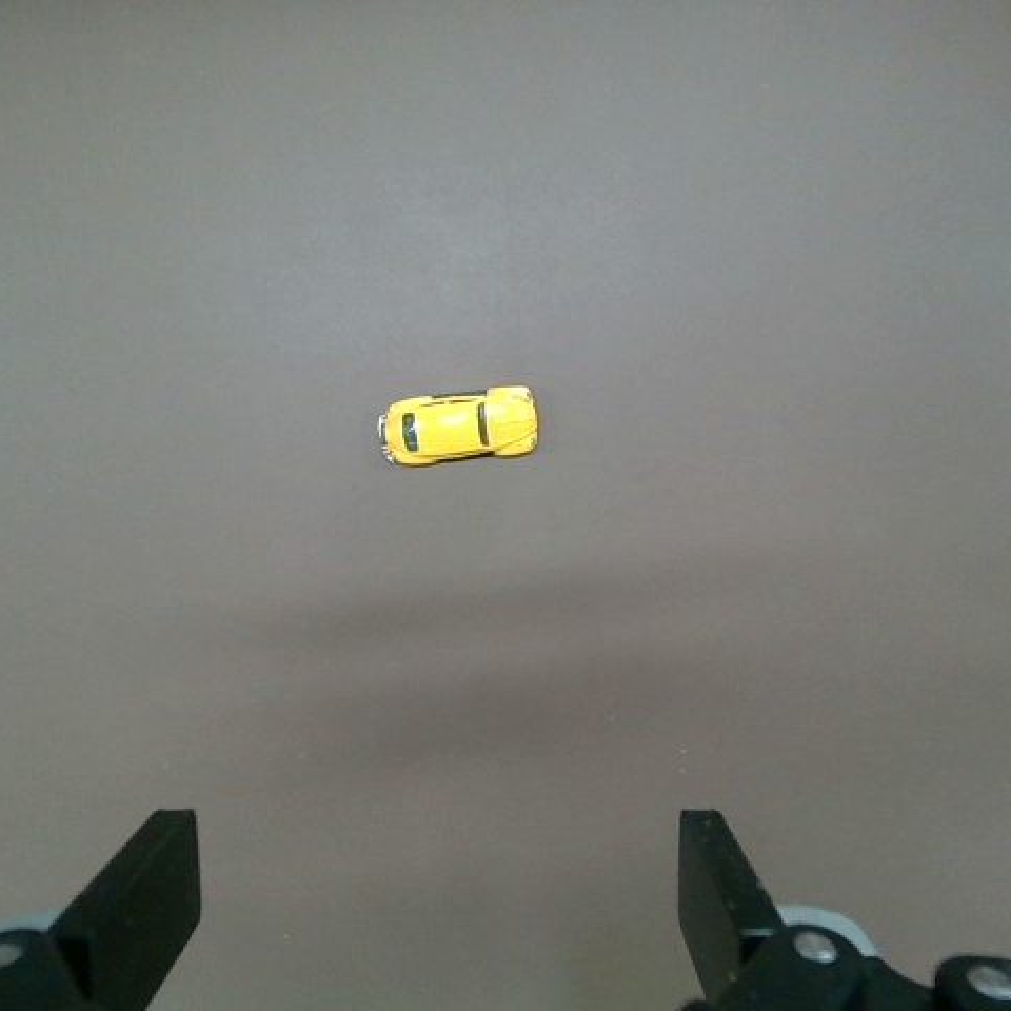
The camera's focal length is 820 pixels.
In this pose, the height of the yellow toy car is 25 mm.
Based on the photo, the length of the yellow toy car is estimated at 109 mm.
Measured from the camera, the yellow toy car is 561 mm away.
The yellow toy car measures 43 mm across.
